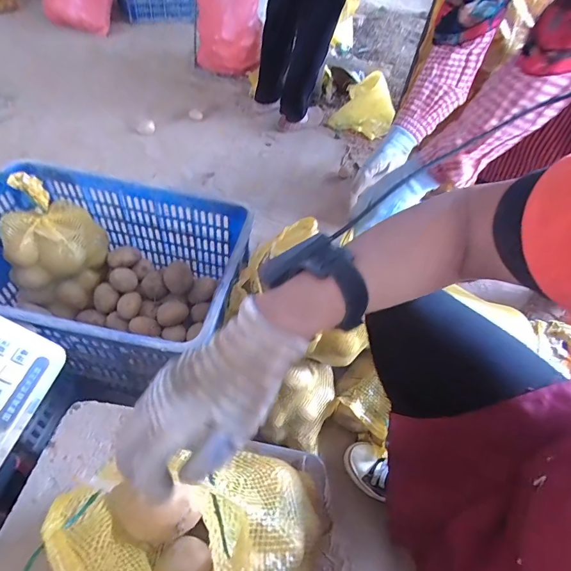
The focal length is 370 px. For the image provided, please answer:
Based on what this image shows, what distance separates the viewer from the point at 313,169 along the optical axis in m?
1.359

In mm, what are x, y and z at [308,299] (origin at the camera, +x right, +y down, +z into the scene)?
(16, 10, 258)

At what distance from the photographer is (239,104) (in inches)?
62.37

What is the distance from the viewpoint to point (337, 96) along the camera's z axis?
1680 millimetres

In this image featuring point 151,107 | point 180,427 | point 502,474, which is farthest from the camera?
point 151,107

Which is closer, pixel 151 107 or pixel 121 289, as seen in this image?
pixel 121 289

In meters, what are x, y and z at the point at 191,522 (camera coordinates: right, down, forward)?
(-0.093, 0.232, 0.368)

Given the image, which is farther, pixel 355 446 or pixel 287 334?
pixel 355 446

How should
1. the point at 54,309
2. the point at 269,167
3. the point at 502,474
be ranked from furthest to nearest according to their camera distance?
the point at 269,167
the point at 54,309
the point at 502,474

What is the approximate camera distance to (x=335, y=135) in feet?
4.980

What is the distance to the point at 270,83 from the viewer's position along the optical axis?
60.50 inches

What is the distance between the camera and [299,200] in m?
1.271

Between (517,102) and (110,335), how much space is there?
1.976 ft

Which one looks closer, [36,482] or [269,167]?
[36,482]

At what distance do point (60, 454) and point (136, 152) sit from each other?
3.833 feet

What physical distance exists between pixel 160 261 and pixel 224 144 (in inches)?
26.69

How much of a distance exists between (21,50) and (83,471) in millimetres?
2245

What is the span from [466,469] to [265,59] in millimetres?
1583

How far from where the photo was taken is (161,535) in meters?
0.364

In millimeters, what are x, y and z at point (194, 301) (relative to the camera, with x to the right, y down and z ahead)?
(-217, 37, 890)

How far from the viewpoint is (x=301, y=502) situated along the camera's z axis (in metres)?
0.428

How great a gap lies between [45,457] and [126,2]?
101.06 inches

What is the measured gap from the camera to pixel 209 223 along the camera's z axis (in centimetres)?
80.1
